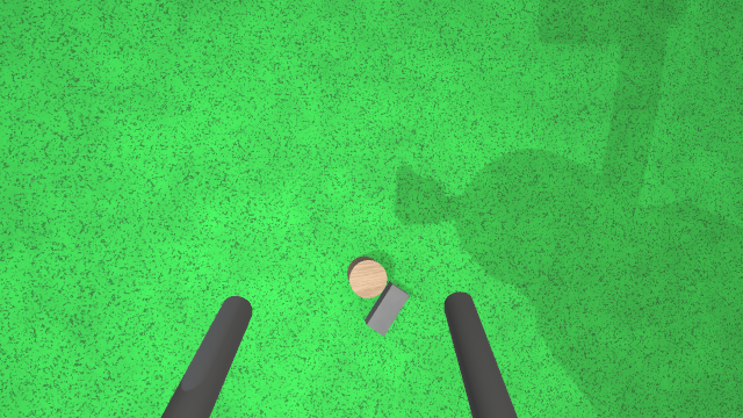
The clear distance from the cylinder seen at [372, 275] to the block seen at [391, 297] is 1.3 cm.
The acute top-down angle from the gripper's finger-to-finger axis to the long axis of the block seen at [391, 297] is 55 degrees.
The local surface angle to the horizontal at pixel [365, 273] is 0 degrees.
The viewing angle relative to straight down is 8 degrees.
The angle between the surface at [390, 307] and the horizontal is 0 degrees.
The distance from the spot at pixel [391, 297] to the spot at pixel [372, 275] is 5.3 cm.
